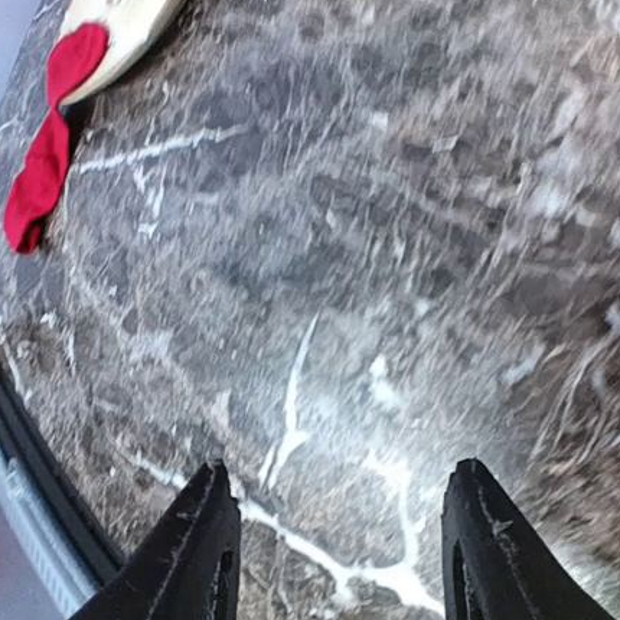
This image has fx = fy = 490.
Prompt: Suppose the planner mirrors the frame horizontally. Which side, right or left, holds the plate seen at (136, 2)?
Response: Right.

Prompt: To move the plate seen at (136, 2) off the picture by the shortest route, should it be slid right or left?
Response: Left.

